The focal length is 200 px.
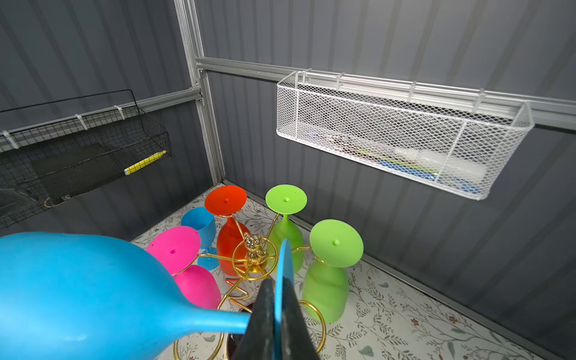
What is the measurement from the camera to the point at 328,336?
46.1 centimetres

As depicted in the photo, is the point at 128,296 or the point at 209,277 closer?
the point at 128,296

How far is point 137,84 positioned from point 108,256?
664 millimetres

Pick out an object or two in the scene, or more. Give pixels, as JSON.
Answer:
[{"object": "wine glass rack", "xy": [254, 253]}, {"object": "blue wine glass", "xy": [78, 296]}]

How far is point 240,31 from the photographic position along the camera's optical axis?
0.57 m

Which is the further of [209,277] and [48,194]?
[48,194]

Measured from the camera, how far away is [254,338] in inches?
2.37

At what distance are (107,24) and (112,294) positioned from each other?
68.5 cm

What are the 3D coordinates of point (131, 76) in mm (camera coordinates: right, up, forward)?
(-425, 270, 588)

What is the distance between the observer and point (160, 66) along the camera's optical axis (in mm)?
641

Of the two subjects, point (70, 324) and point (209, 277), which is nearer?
point (70, 324)

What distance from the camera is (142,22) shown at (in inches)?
22.45

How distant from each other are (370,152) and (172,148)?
2.231ft

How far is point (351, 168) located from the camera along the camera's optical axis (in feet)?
1.81

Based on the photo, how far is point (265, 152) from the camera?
0.73 meters

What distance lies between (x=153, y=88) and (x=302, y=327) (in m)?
0.77

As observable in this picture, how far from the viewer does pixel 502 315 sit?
47.7 centimetres

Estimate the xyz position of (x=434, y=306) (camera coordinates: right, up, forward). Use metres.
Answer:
(0.395, -0.307, 0.506)
